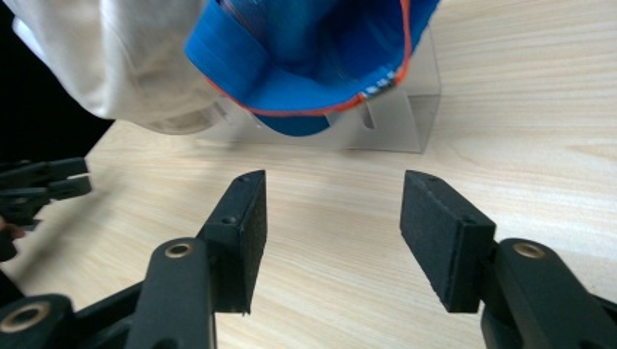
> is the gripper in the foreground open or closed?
It's open, with a clear gap between the two black jaws.
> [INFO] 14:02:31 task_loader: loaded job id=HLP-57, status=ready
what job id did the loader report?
HLP-57
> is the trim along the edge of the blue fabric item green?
no, it's orange-red
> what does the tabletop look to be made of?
light wood or wood-look laminate
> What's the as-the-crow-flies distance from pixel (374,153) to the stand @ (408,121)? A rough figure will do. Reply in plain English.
I'd say 5 centimetres.
